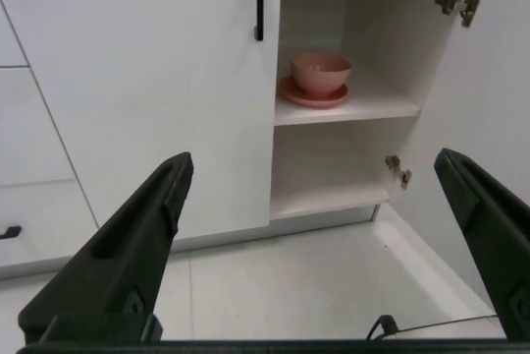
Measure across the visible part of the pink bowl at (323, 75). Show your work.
Actual size ≈ 12.4 cm
Edges: (292, 75), (348, 75)
Size in pixels = 348 − 292 = 56 px
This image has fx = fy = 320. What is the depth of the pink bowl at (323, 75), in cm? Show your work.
Distance = focal length × actual size ÷ size in pixels = 320 × 12.4 ÷ 56 = 70.9 cm
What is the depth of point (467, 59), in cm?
61.7
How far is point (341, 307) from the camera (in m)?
0.774
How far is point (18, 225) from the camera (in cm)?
62.5
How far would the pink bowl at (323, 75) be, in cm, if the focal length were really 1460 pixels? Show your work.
Distance = focal length × actual size ÷ size in pixels = 1460 × 12.4 ÷ 56 = 323.3 cm
